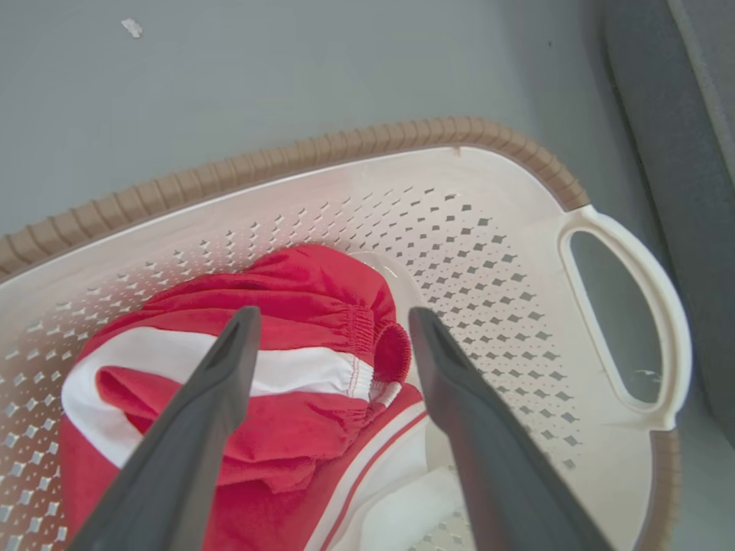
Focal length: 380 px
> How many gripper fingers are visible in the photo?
There are two gripper fingers visible.
> Give me the depth of the spot at [312, 322]. Give it in cm.
It's about 18.3 centimetres away.
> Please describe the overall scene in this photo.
A pale plastic laundry basket with a brown ribbed rim and perforated sides stands on a plain grey surface. Inside it lie a crumpled red and white garment and some white material, while two dark gripper fingers reach in from the lower edge of the view. A dark grey object with a fabric-like surface is partly visible at the right.
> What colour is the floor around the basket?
Grey
